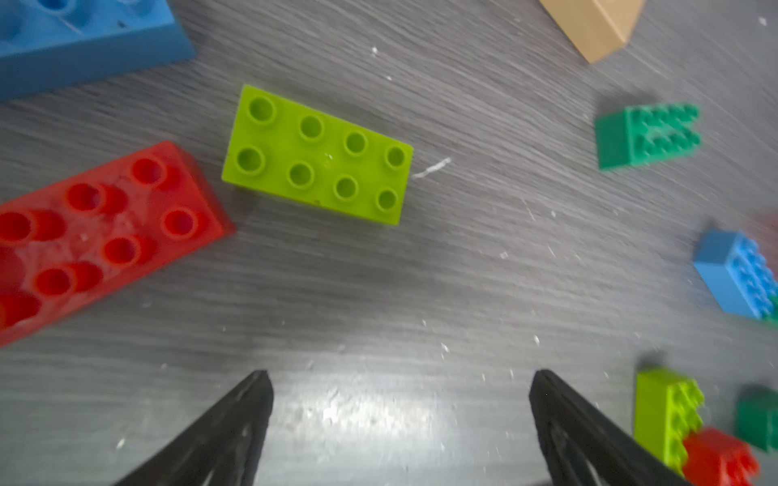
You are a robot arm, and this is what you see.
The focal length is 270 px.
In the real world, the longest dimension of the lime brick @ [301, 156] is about 6 centimetres.
